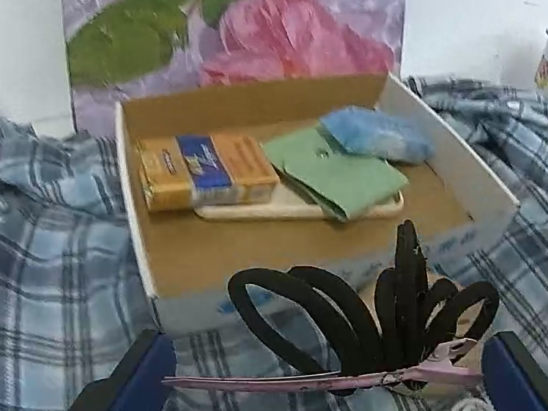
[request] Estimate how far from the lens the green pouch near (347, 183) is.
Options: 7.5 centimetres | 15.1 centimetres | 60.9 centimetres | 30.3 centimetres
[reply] 30.3 centimetres
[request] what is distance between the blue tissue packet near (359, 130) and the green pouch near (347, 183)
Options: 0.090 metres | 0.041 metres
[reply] 0.041 metres
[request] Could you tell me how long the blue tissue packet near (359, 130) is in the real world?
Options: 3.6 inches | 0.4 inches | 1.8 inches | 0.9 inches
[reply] 3.6 inches
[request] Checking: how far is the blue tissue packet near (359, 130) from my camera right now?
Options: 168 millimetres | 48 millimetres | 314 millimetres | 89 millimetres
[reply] 314 millimetres
